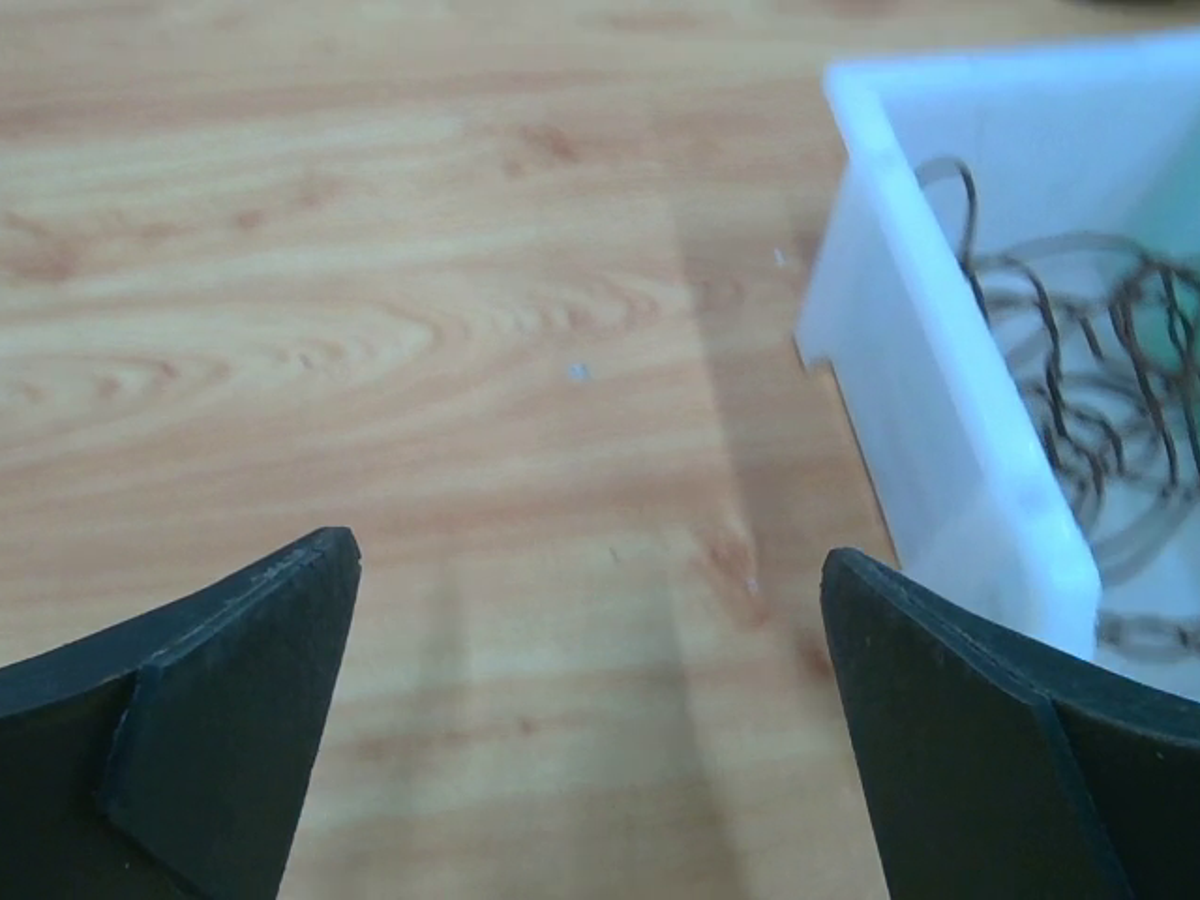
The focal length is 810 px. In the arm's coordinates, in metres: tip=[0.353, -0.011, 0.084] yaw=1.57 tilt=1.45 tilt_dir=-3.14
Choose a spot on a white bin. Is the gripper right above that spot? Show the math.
White bin: at (1073, 120)
Where the gripper would land: (602, 676)
Offset right in the picture ≈ 0.126 m
Offset up in the picture ≈ 0.129 m
Picture right, in the arm's axes = (cos(yaw), sin(yaw)) = (cos(1.57), sin(1.57)) = (0.001, 1.000)
Picture up, in the arm's axes = (-sin(yaw), cos(yaw)) = (-1.000, 0.001)
Move = offset right × picture right + offset up × picture up = 0.126 × (0.001, 1.000) + 0.129 × (-1.000, 0.001) = (-0.129, 0.126) m
New position = tip + move = (0.353, -0.011) + (-0.129, 0.126) = (0.224, 0.115) m
Distance to move = √((-0.129)² + 0.126²) = 0.180 m
Lined up (within 0.02 m)? 0.180 ≥ 0.02, so no
